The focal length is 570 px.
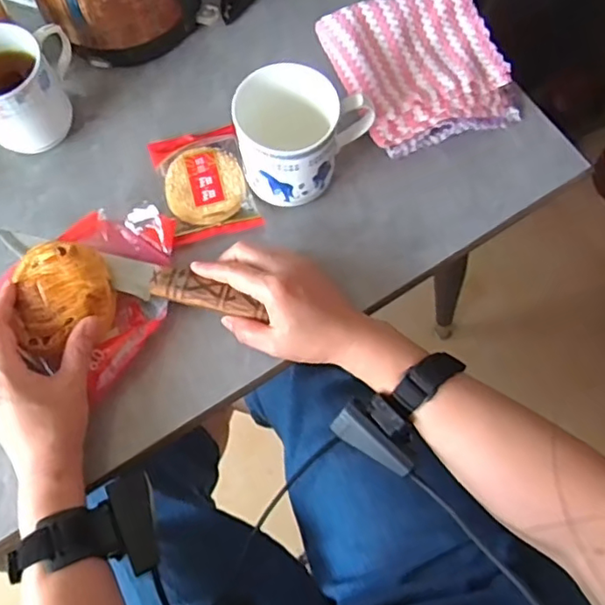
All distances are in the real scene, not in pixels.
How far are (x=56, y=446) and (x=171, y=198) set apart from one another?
23.2 cm

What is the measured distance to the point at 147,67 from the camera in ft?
1.915

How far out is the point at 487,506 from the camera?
422 mm

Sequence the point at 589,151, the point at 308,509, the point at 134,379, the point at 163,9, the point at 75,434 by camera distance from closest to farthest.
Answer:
the point at 75,434, the point at 134,379, the point at 163,9, the point at 308,509, the point at 589,151

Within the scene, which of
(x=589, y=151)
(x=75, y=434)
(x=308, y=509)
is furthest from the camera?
(x=589, y=151)

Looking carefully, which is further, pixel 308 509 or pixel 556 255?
pixel 556 255

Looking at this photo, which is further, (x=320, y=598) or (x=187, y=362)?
(x=320, y=598)

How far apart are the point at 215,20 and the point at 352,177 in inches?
8.65

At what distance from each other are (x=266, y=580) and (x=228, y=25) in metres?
0.555

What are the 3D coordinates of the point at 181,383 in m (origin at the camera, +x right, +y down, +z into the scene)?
(-0.102, 0.068, 0.488)

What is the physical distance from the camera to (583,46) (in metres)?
1.014

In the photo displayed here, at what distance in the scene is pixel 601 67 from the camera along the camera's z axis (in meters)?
1.024

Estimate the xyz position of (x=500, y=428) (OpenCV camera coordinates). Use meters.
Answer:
(0.140, 0.089, 0.407)

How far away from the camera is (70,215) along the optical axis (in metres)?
0.529

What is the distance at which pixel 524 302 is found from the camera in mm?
1188

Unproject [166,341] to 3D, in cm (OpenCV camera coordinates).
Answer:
(-11.6, 3.3, 49.4)

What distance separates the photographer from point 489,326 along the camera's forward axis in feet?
3.932

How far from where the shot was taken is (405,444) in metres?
0.461

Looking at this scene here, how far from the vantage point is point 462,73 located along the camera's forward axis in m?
0.534

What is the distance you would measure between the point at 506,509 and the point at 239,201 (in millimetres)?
331

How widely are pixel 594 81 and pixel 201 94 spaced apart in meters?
0.831

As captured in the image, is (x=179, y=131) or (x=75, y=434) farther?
(x=179, y=131)

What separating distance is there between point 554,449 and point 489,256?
2.803 ft
